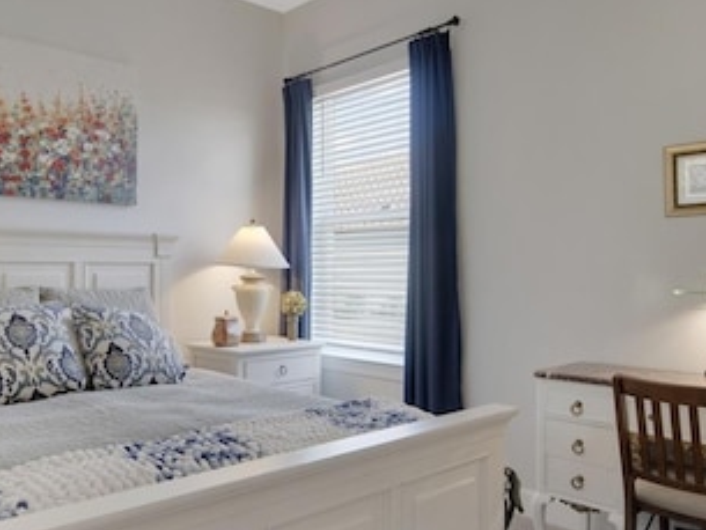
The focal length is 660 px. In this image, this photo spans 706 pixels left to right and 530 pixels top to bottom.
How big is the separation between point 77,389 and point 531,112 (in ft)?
7.68

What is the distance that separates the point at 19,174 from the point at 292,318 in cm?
178

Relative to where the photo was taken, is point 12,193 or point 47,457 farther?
point 12,193

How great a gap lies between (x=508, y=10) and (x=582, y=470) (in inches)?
82.7

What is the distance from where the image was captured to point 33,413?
6.42ft

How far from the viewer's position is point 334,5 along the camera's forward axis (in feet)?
13.2

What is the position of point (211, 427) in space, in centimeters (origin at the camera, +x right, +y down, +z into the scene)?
(-42, 48, 187)

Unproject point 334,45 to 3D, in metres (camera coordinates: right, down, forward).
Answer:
(-0.14, -1.30, 4.02)

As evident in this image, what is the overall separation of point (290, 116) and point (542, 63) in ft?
5.23

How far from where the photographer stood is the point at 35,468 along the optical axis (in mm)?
1394

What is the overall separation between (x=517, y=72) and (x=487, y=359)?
1.36 metres

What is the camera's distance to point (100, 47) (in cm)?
337

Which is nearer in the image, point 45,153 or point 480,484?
point 480,484

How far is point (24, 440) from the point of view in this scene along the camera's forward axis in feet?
5.36

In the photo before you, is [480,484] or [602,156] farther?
[602,156]

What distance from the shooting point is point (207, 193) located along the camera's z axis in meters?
3.85

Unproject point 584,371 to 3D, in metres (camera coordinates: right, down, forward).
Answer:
(0.87, 0.42, 2.68)

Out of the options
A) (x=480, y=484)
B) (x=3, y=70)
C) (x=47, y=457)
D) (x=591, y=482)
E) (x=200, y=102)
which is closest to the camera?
(x=47, y=457)

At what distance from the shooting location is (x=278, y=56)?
431 cm

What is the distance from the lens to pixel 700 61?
2.78 m

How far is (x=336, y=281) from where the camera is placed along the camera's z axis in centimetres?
405

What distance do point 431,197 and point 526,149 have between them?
0.50 meters

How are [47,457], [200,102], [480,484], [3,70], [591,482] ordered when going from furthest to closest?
1. [200,102]
2. [3,70]
3. [591,482]
4. [480,484]
5. [47,457]
